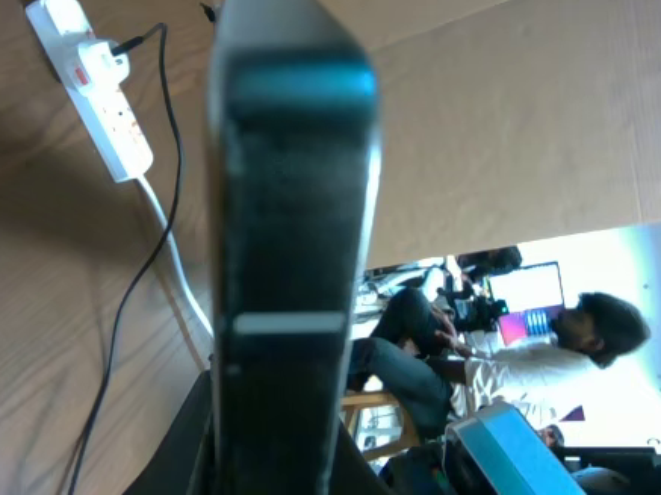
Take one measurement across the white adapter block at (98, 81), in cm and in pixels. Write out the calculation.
True size ≈ 7.1 cm
Edges: (70, 97), (128, 66)
Apparent size = √((128 − 70)² + (97 − 66)²) = 66 px
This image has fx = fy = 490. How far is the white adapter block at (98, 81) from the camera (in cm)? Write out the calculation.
Depth = focal length × true size ÷ apparent size = 490 × 7.1 ÷ 66 = 52.7 cm
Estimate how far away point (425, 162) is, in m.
0.864
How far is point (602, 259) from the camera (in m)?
3.092
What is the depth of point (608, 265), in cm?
309.6
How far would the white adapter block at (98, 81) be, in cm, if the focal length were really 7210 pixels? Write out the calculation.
Depth = focal length × true size ÷ apparent size = 7210 × 7.1 ÷ 66 = 775.6 cm
